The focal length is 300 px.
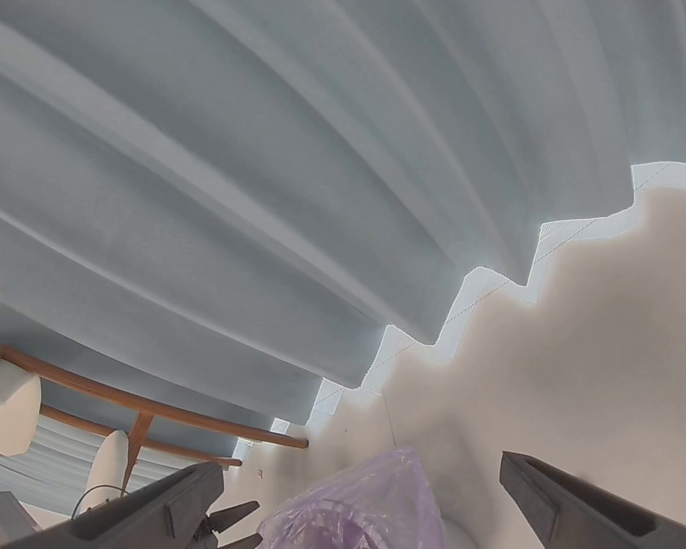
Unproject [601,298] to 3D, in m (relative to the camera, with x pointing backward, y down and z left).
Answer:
(-0.387, 0.026, -0.410)

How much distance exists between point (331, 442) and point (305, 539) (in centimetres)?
37.1

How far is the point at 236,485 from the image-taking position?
806 mm

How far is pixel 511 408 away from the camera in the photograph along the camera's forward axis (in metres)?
0.41

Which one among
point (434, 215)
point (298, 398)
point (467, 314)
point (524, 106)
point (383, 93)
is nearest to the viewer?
point (383, 93)

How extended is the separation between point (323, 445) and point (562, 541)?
0.70 metres

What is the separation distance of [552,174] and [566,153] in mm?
47

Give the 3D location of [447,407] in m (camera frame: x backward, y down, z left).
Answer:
(-0.491, 0.235, -0.186)

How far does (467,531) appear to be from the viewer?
339 millimetres

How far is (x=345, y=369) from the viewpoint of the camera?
0.59 meters

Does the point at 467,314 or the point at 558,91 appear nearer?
the point at 558,91

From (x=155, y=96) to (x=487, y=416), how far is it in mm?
619

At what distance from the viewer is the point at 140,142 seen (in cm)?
27.6

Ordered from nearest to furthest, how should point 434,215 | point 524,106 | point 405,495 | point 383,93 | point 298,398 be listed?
point 405,495, point 383,93, point 524,106, point 434,215, point 298,398

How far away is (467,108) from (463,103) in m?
0.01

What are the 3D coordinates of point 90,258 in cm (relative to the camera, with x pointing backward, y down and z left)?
(-34.9, -3.2, 34.4)

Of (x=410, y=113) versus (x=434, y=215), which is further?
(x=434, y=215)

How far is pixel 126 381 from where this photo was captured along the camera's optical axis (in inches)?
19.73

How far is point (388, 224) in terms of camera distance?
1.491 feet

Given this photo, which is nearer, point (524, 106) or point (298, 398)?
point (524, 106)

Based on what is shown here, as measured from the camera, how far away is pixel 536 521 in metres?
0.06

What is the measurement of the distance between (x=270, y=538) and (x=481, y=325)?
492mm

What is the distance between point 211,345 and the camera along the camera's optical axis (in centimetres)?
56.7
